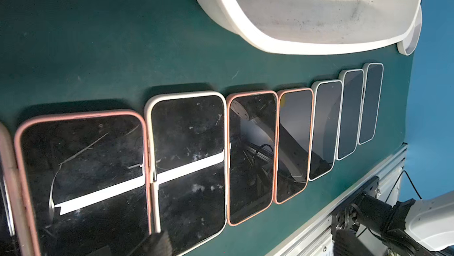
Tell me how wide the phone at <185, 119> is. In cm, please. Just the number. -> 7.5
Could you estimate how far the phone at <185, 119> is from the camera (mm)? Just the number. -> 203
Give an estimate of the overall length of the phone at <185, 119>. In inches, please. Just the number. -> 6.1
